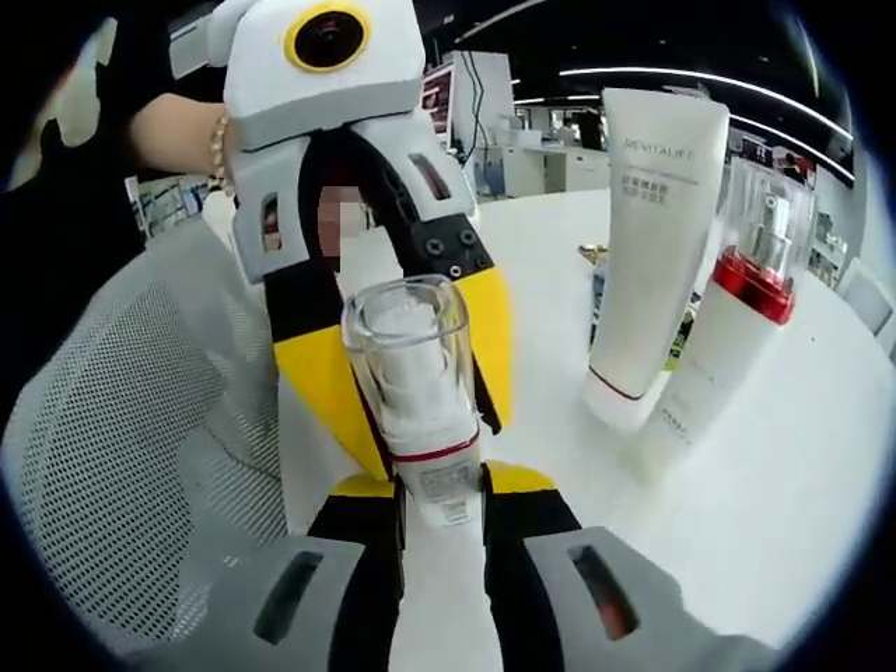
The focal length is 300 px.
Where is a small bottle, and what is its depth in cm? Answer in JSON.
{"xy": [406, 328], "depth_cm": 6.8}
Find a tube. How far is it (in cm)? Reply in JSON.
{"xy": [661, 231], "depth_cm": 9.4}
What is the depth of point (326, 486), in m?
0.157
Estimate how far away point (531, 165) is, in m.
3.141
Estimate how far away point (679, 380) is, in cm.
9.9
